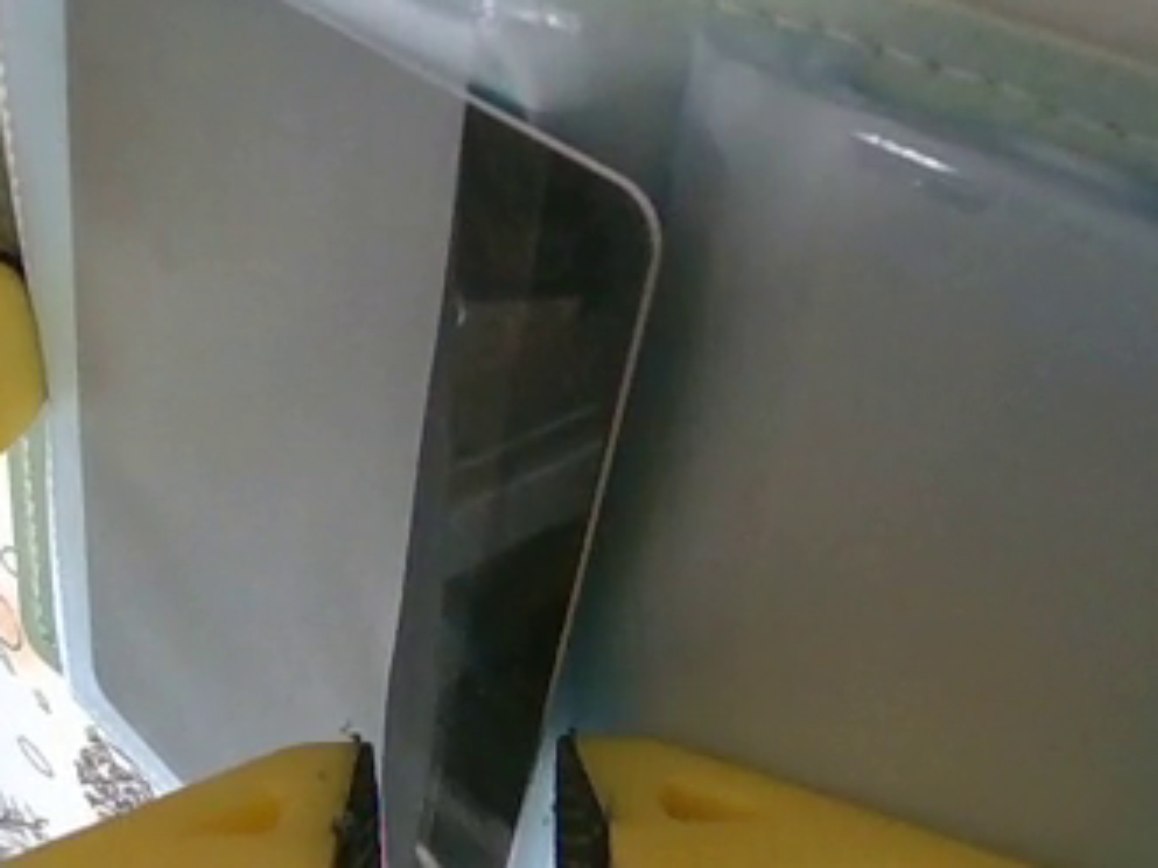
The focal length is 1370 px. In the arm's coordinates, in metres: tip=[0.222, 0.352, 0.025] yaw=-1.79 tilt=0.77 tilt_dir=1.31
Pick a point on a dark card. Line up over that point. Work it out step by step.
Dark card: at (516, 491)
Going straight down, the gripper lands at: (504, 773)
Offset right in the picture ≈ 0.000 m
Offset up in the picture ≈ 0.023 m
Picture right, in the arm's axes = (cos(yaw), sin(yaw)) = (cos(-1.79), sin(-1.79)) = (-0.217, -0.976)
Picture up, in the arm's axes = (-sin(yaw), cos(yaw)) = (0.976, -0.217)
Move = offset right * picture right + offset up * picture up = 0.000 * (-0.217, -0.976) + 0.023 * (0.976, -0.217) = (0.022, -0.005) m
Target = tip + move = (0.222, 0.352) + (0.022, -0.005) = (0.244, 0.347) m
Distance to move = sqrt(0.022^2 + (-0.005)^2) = 0.023 m
Lined up already (within 0.02 m)? 0.023 >= 0.02, so no
